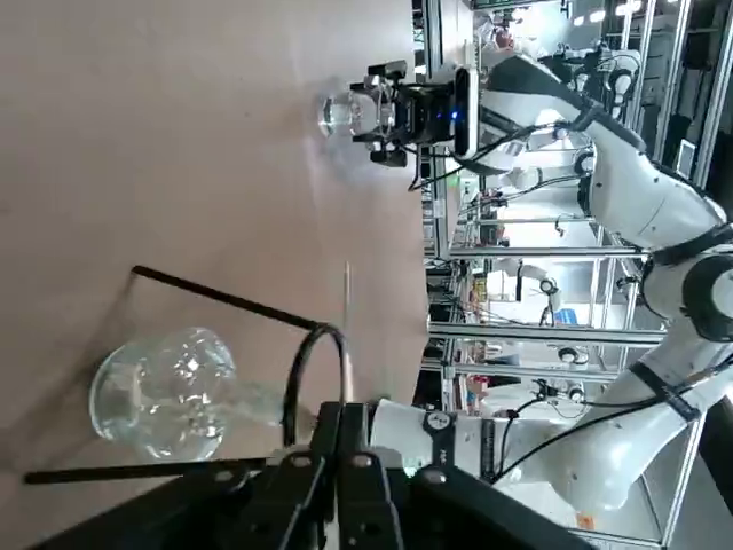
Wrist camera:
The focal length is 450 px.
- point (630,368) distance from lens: 71.2 centimeters
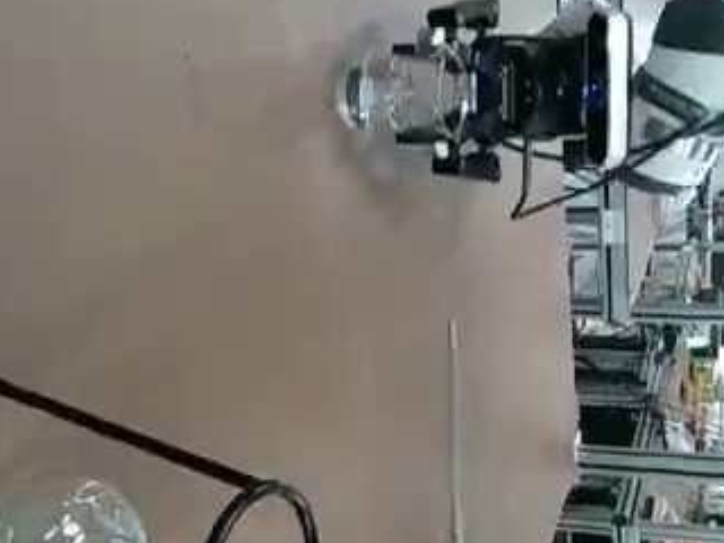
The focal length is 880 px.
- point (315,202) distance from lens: 60.7 centimeters
